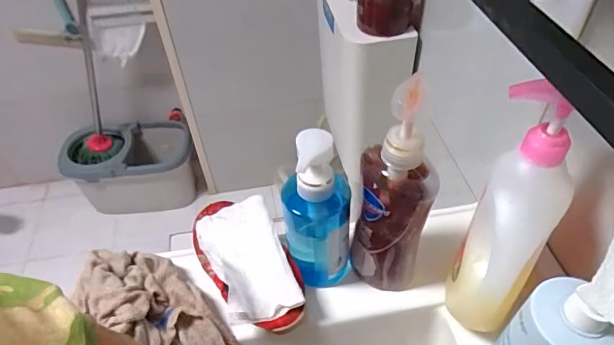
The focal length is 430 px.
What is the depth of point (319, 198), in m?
0.41
